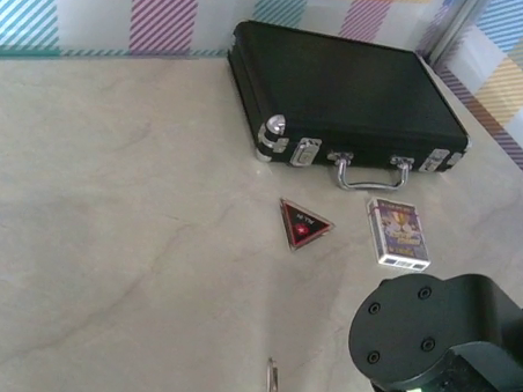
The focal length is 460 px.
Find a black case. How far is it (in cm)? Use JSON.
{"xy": [328, 100], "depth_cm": 54.3}
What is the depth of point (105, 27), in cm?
56.3
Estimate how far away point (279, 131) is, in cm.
50.3
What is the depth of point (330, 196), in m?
0.55
